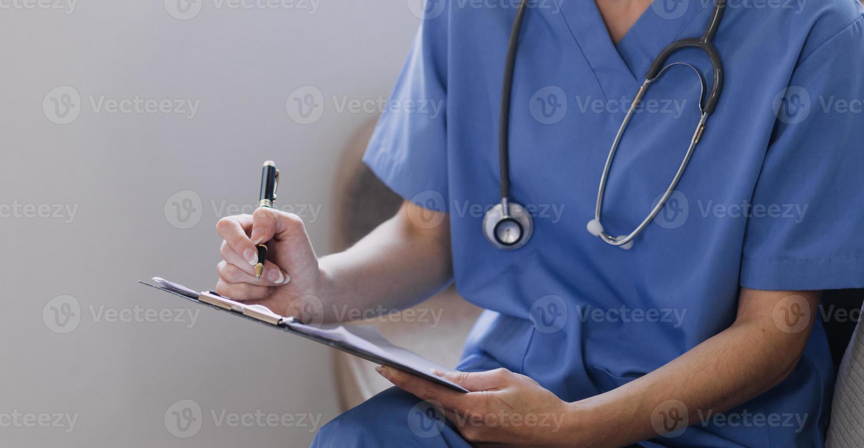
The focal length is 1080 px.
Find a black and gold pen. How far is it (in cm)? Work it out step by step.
Location: (266, 202)
Endpoints: (258, 279), (270, 161)
Size in the image = √((270 − 258)² + (279 − 161)²) = 119 px
Actual size ≈ 12.1 cm
Depth = focal length × actual size / size in the image = 1080 × 12.1 / 119 = 109.8 cm
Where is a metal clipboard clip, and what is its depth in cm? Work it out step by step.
Location: (245, 309)
Endpoints: (199, 295), (294, 321)
Size in the image = √((294 − 199)² + (321 − 295)²) = 98 px
Actual size ≈ 8.7 cm
Depth = focal length × actual size / size in the image = 1080 × 8.7 / 98 = 95.9 cm
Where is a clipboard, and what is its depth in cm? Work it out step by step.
Location: (317, 334)
Endpoints: (138, 282), (467, 391)
Size in the image = √((467 − 138)² + (391 − 282)²) = 347 px
Actual size ≈ 30.5 cm
Depth = focal length × actual size / size in the image = 1080 × 30.5 / 347 = 94.9 cm
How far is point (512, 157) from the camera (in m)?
1.186
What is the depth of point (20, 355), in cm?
134.3
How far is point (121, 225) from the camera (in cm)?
137.8
